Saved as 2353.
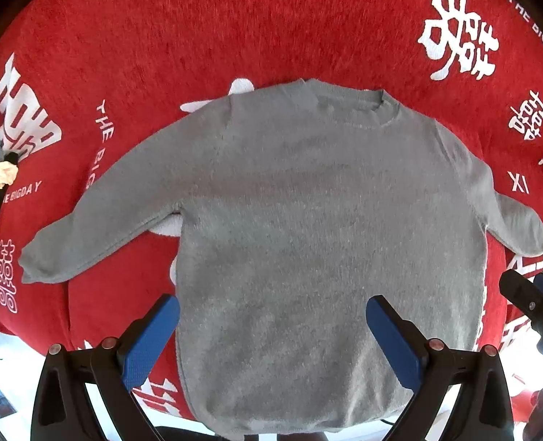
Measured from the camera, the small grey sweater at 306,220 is 22.6 cm away.
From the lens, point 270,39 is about 21.4 cm away.
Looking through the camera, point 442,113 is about 28.5 cm away.
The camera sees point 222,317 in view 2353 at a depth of 20.0 cm.
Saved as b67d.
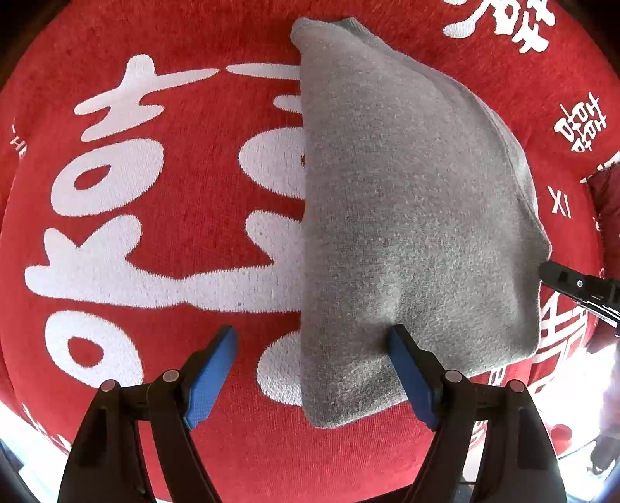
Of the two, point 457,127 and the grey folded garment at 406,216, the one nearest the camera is the grey folded garment at 406,216.
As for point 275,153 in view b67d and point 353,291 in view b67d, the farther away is point 275,153 in view b67d.
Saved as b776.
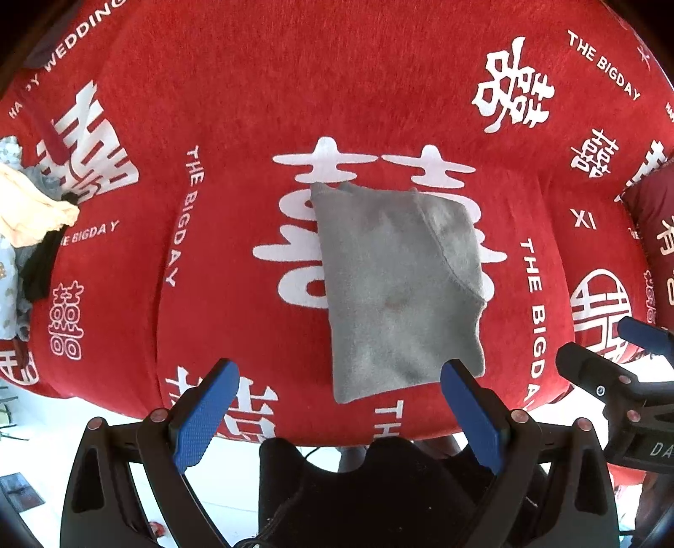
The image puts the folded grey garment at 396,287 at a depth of 29.6 cm.
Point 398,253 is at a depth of 30.6 cm.
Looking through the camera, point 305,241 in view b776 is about 36.9 cm away.
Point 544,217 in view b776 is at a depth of 41.1 cm.
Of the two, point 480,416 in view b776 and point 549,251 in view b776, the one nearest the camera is point 480,416 in view b776.
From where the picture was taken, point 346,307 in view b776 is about 28.9 cm away.
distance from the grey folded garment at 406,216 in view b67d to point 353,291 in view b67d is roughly 5.1 cm
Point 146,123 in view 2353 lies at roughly 29.4 cm from the camera.
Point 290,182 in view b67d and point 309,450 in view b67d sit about 17.7 cm from each other.
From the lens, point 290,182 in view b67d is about 13.9 cm away.
